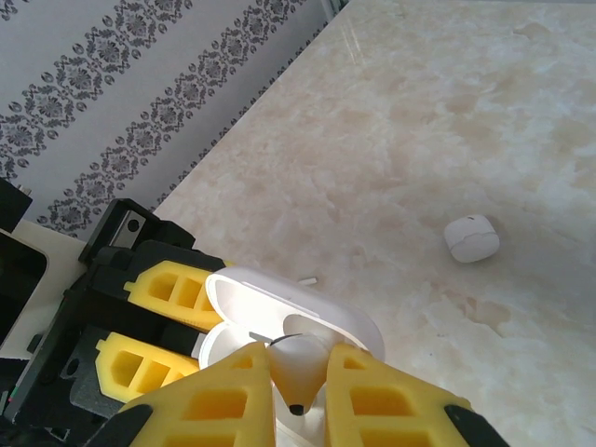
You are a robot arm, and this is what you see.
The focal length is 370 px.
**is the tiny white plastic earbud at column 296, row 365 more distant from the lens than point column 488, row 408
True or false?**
False.

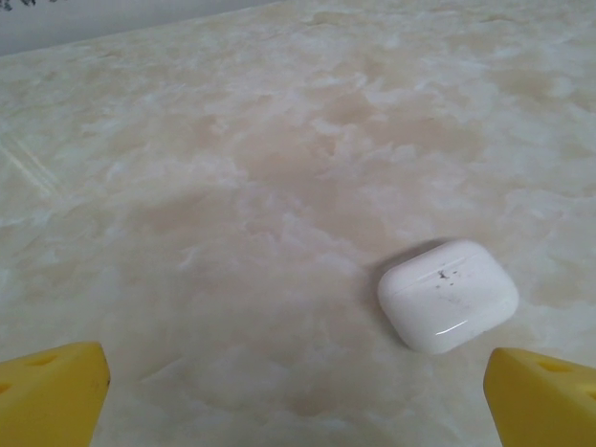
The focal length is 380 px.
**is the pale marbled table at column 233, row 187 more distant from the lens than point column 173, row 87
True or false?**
False.

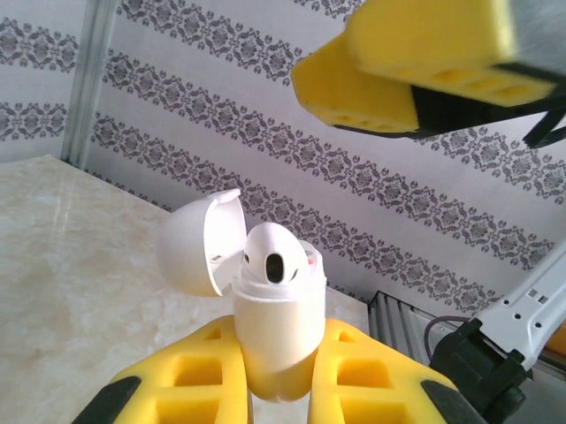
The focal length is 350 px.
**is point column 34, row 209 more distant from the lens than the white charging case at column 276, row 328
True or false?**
True.

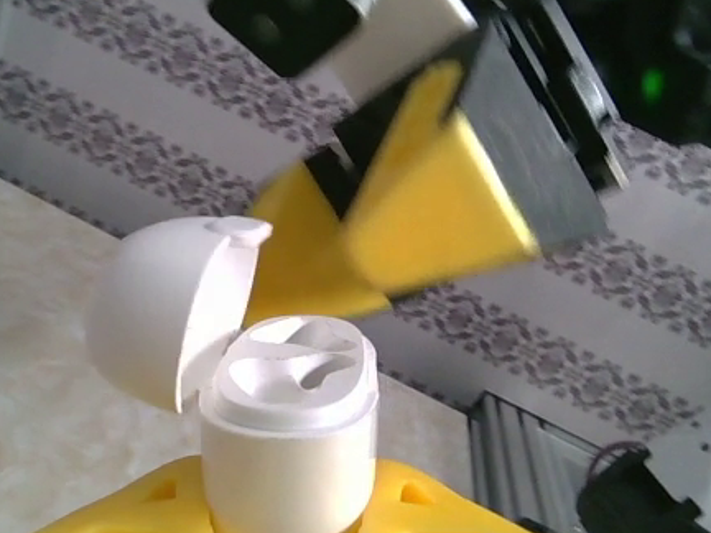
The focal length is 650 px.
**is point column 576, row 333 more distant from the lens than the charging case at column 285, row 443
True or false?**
True.

